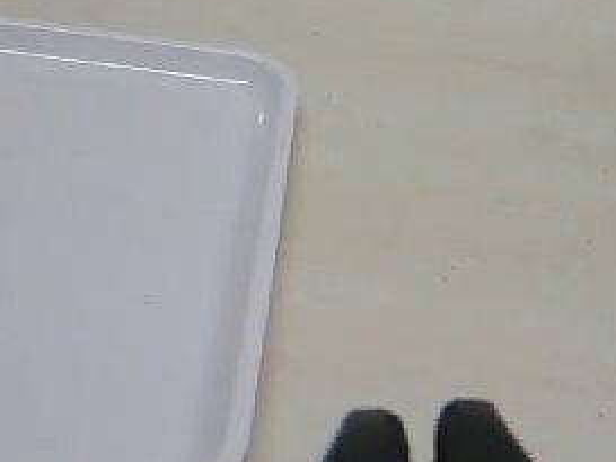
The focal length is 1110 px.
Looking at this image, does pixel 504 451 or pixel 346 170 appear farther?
pixel 346 170

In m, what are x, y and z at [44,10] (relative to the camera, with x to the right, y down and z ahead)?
(-0.128, -0.107, 0.550)

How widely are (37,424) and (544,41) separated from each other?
13.76 inches

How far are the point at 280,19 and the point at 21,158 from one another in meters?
0.179

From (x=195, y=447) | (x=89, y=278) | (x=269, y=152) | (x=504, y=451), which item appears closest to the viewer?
(x=504, y=451)

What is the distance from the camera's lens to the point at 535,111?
1.718ft

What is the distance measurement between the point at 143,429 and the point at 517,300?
0.150 m

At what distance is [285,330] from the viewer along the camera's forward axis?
0.391 m

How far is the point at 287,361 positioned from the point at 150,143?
13.4 cm

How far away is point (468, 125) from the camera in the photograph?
51.0cm

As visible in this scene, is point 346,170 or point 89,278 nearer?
point 89,278

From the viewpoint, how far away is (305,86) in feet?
1.720

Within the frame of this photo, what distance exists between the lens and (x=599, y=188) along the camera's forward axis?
0.478m

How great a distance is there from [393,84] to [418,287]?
149 mm

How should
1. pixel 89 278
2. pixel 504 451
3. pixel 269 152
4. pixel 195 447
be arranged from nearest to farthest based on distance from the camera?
1. pixel 504 451
2. pixel 195 447
3. pixel 89 278
4. pixel 269 152

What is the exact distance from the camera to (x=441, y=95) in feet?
1.735

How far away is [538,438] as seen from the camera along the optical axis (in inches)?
14.33

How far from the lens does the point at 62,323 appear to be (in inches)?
14.95

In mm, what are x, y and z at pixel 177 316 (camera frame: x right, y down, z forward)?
(-45, 30, 389)

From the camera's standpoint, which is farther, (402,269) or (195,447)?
(402,269)

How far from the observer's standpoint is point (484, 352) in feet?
1.287

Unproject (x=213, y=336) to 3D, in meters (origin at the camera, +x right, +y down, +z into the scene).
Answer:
(-0.032, 0.036, 0.383)

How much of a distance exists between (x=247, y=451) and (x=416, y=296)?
0.325ft
